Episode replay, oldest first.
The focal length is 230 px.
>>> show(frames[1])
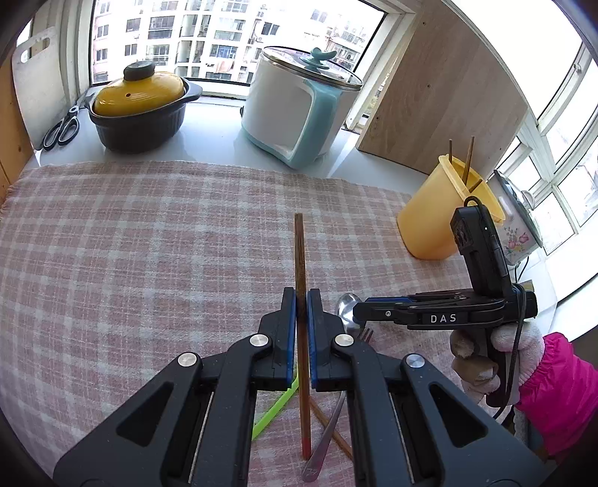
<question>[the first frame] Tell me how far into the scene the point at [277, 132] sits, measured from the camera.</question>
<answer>Roughly 30.7 cm</answer>
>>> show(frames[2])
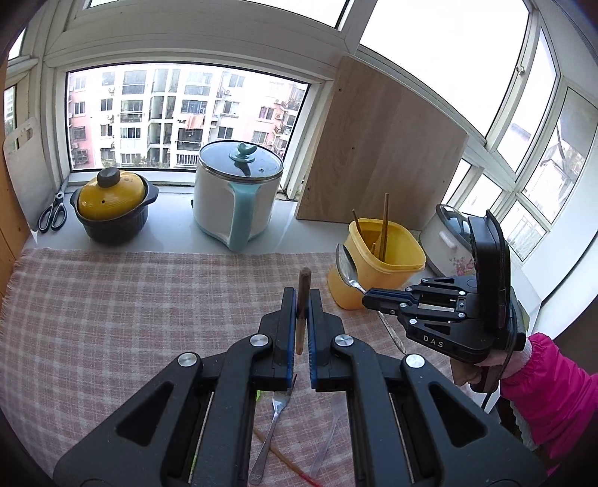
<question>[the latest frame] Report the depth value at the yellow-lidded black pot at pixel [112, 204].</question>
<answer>Roughly 29.3 cm</answer>
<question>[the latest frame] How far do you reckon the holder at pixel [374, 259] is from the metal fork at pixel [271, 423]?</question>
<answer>Roughly 27.4 cm</answer>
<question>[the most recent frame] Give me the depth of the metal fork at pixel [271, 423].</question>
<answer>Roughly 22.7 cm</answer>
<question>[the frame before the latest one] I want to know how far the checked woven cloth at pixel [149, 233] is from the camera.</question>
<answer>Roughly 21.3 cm</answer>
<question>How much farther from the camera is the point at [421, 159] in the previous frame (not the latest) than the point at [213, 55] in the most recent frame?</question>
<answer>17.2 cm</answer>
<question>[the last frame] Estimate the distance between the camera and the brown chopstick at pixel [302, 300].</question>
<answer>Roughly 11.4 cm</answer>
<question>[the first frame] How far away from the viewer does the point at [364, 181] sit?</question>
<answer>Roughly 40.1 cm</answer>
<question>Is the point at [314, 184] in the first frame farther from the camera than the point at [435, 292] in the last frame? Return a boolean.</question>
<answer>True</answer>
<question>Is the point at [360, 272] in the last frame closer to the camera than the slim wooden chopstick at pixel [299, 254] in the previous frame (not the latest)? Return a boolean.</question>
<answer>False</answer>
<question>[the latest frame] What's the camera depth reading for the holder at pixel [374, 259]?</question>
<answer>Roughly 32.2 cm</answer>
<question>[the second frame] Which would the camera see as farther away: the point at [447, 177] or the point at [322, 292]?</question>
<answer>The point at [447, 177]</answer>
